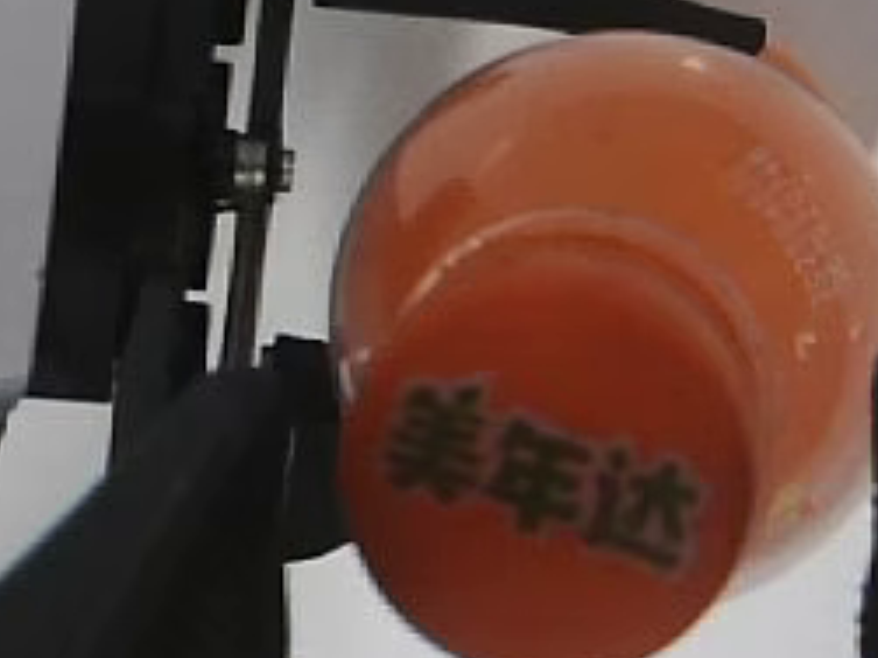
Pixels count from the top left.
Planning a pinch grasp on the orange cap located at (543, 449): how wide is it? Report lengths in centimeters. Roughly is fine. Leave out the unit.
3

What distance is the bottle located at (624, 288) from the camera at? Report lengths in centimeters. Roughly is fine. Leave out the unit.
12

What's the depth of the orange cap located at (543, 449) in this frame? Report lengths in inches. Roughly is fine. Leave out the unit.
5

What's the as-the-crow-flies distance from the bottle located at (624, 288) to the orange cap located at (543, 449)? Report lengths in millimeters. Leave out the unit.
12

